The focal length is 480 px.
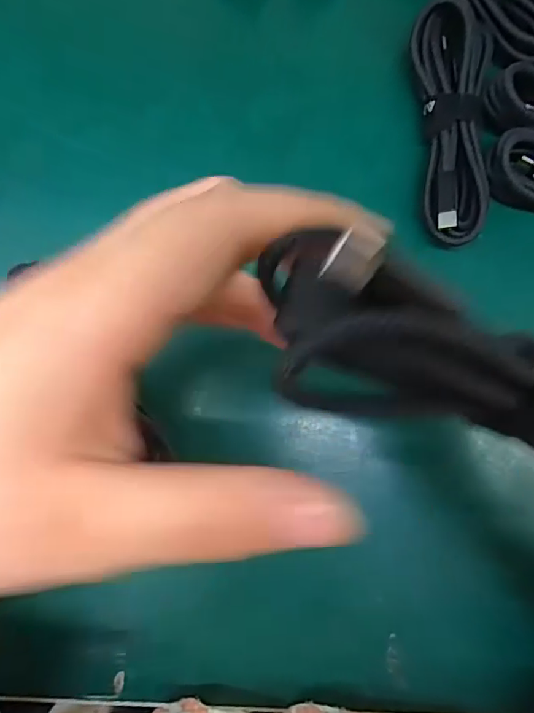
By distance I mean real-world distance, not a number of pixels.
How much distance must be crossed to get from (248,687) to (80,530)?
17.9 cm

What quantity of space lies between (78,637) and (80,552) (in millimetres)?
181

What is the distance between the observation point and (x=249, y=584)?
9.27 inches

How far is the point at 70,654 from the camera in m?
0.224

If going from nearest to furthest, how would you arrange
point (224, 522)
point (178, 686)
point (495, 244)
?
point (224, 522), point (178, 686), point (495, 244)

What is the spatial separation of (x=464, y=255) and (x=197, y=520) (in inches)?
8.31

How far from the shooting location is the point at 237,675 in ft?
0.719

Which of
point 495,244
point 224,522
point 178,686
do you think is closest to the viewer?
point 224,522

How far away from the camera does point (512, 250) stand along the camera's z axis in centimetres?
25.1

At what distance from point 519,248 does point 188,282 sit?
8.64 inches

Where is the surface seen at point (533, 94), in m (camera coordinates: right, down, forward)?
(0.128, -0.125, 0.235)

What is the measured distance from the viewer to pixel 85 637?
0.752ft

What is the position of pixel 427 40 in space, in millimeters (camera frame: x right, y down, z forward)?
(77, -152, 236)

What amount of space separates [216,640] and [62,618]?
75mm

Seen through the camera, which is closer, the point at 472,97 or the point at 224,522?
the point at 224,522

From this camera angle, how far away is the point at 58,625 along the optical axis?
0.225 metres

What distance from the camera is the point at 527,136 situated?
0.749 ft

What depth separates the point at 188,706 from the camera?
19.7 cm

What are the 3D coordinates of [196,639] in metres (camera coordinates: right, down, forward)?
(-0.034, 0.135, 0.224)

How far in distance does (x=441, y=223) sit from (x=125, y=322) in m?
0.181

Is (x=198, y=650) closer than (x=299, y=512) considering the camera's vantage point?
No

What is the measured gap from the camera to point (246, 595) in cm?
23.4

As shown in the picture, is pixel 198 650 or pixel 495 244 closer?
pixel 198 650
